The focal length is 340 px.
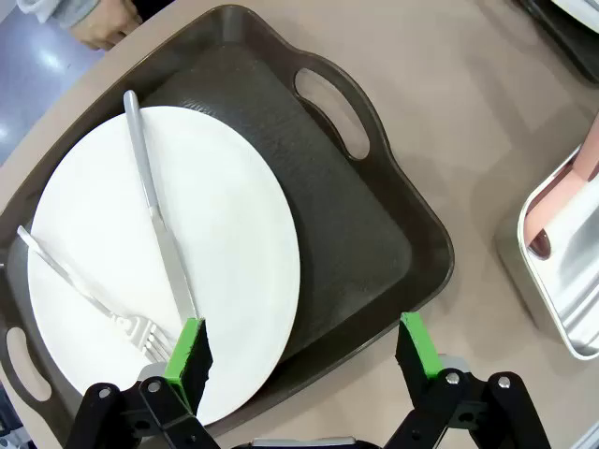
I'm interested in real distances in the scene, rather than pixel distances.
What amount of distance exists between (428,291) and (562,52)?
284 mm

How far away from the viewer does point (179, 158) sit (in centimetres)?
23.9

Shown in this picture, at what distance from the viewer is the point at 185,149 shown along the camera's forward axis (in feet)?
0.781

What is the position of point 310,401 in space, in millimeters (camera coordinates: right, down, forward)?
(9, 127, 229)

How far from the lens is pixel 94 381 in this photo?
23.1 cm

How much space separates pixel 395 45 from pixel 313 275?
20.1cm

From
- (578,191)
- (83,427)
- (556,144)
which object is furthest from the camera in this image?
(556,144)

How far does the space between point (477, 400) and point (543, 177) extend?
219mm

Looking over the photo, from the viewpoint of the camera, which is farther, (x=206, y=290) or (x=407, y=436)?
(x=206, y=290)

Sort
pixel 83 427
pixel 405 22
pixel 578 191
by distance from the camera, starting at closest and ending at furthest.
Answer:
pixel 83 427, pixel 578 191, pixel 405 22

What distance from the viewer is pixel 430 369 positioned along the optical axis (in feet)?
0.334

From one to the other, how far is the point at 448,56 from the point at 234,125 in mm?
190

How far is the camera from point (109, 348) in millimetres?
238

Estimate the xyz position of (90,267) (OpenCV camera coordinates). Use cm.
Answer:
(-17.1, 3.1, 24.3)

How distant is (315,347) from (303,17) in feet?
0.899

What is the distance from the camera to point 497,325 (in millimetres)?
218

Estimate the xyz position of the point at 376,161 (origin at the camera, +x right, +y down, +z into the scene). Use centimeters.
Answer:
(5.3, -4.6, 22.3)

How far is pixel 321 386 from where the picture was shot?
229mm

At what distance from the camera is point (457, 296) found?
0.225m

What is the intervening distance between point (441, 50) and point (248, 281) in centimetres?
24.6

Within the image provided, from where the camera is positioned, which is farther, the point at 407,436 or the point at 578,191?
the point at 578,191

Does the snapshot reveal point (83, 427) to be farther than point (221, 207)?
No

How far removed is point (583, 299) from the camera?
0.675 ft
